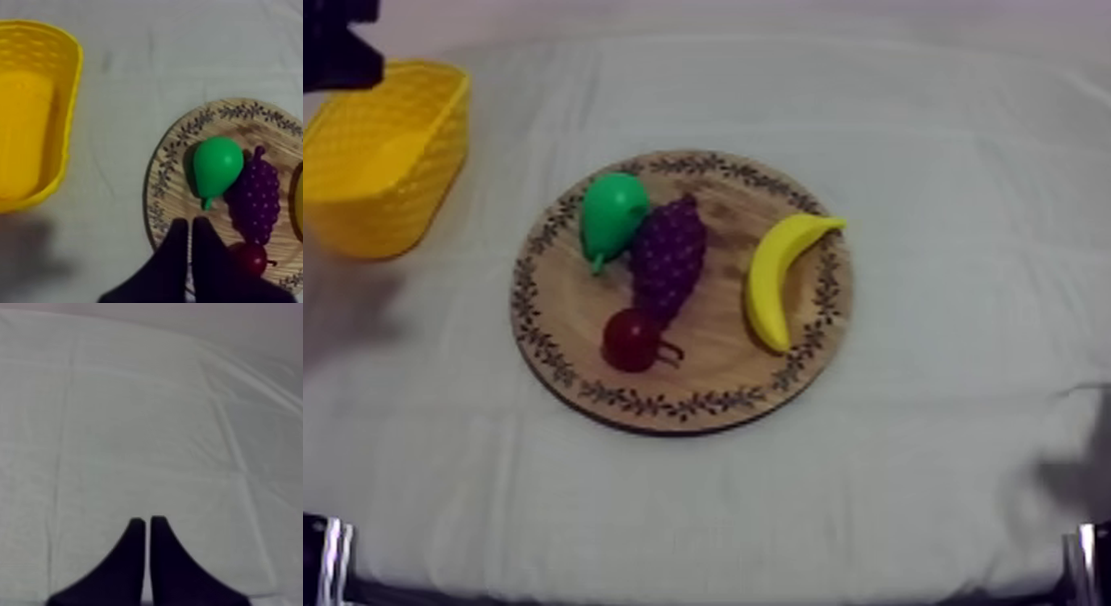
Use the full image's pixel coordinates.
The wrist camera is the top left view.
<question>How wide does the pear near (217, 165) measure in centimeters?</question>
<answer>7.9</answer>
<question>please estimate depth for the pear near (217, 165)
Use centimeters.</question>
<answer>39.6</answer>
